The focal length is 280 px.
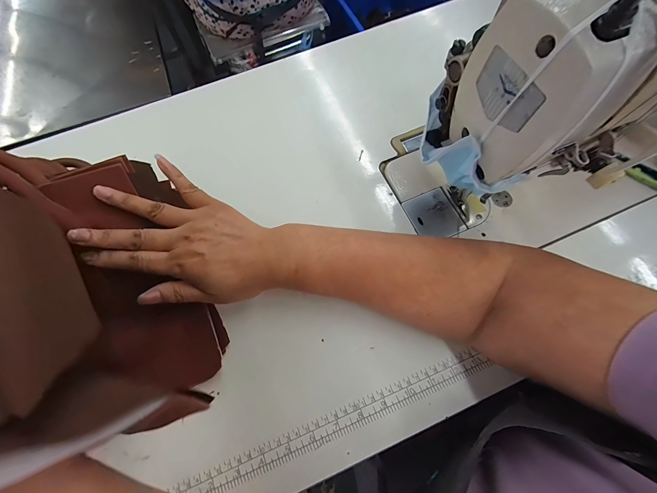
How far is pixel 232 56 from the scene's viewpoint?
0.90 meters

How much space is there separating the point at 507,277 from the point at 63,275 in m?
0.32

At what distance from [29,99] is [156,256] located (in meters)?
1.08

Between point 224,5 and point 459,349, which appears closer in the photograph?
point 459,349

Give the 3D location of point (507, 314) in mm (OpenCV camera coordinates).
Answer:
(147, 56, 233)

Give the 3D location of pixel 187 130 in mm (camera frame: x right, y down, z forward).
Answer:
(-454, -371, 911)

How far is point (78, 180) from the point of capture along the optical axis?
0.790ft

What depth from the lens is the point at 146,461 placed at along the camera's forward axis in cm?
27.2

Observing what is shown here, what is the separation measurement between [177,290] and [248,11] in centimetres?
89.3

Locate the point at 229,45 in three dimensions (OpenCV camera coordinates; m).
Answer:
(-0.305, -0.621, 0.879)

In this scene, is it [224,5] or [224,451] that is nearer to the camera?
[224,451]

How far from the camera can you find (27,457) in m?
0.13

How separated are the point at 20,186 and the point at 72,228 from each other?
4.3cm

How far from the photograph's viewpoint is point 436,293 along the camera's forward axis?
0.25 meters

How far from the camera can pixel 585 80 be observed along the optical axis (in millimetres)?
143

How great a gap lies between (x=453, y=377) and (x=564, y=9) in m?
0.29

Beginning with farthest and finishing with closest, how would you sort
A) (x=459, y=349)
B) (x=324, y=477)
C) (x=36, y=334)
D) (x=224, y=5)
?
(x=224, y=5) → (x=459, y=349) → (x=324, y=477) → (x=36, y=334)

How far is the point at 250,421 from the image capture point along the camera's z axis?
27.8 cm

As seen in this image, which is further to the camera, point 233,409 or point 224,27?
point 224,27

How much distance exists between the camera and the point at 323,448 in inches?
10.62

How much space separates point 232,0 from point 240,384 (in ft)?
3.14

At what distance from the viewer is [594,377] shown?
0.19 m

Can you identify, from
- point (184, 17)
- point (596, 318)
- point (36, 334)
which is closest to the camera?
point (36, 334)
